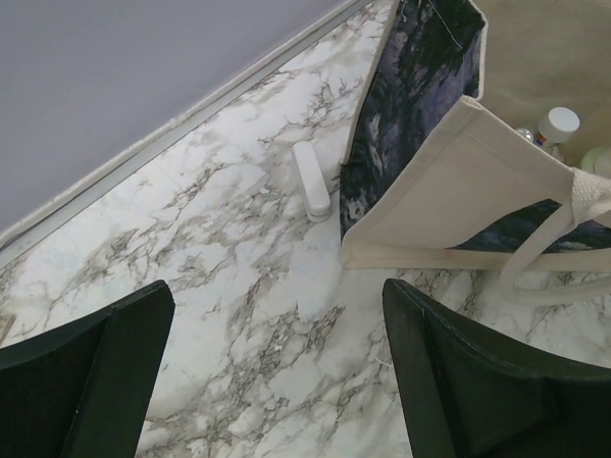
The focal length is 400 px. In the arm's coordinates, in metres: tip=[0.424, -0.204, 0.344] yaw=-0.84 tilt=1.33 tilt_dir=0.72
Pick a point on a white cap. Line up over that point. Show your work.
White cap: pixel (556, 126)
Spot straight below the gripper: (281, 386)
Offset right in the picture ~ 0.265 m
Offset up in the picture ~ 0.212 m
Picture right, in the arm's axes = (cos(yaw), sin(yaw)) = (cos(-0.84), sin(-0.84)) = (0.667, -0.745)
Picture up, in the arm's axes = (-sin(yaw), cos(yaw)) = (0.745, 0.667)
Move = offset right * picture right + offset up * picture up = 0.265 * (0.667, -0.745) + 0.212 * (0.745, 0.667) = (0.335, -0.056) m
Target = tip + move = (0.424, -0.204) + (0.335, -0.056) = (0.759, -0.260) m
Distance to move = sqrt(0.335**2 + (-0.056)**2) = 0.340 m
Lined up before moving (within 0.02 m)? 0.340 >= 0.02, so no
